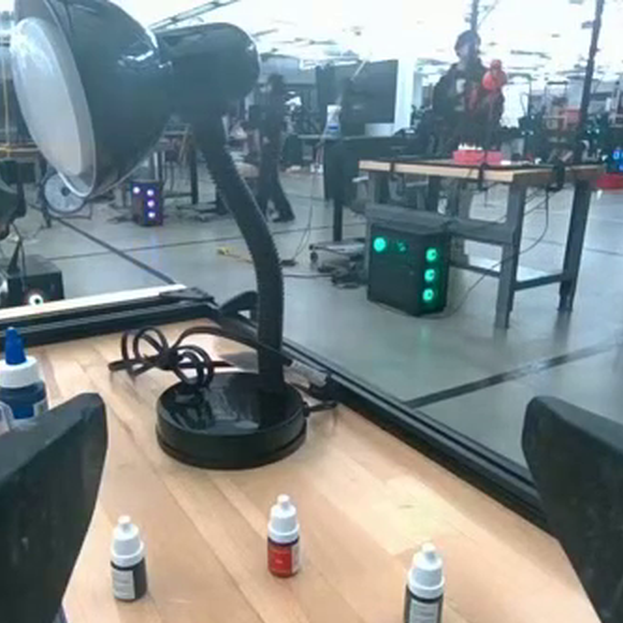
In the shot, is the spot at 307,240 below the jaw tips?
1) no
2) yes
1) no
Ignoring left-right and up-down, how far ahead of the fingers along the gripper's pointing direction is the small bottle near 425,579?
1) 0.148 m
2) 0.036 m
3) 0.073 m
1) 0.148 m
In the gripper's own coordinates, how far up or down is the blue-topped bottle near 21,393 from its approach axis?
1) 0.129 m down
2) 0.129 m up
1) 0.129 m down
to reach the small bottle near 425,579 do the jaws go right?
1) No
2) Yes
2) Yes
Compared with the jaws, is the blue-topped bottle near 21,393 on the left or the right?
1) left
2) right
1) left
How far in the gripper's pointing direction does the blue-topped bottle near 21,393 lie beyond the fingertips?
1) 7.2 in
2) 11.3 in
2) 11.3 in
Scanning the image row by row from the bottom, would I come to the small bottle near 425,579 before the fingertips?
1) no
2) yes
2) yes
